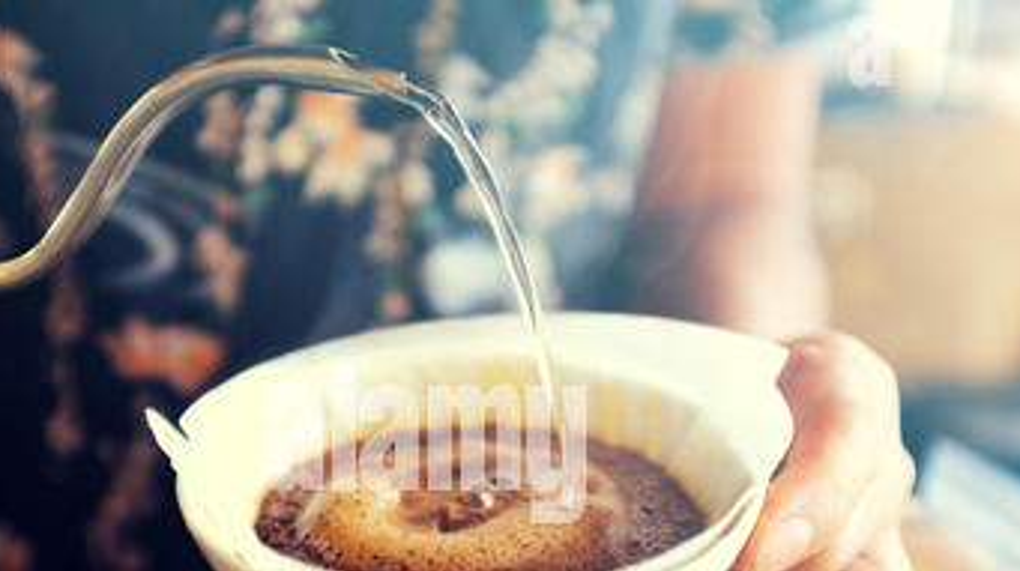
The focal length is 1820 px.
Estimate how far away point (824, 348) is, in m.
0.38
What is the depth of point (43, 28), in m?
0.47
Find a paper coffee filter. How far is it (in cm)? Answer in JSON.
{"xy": [593, 351], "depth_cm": 38.3}
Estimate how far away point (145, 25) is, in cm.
47.0
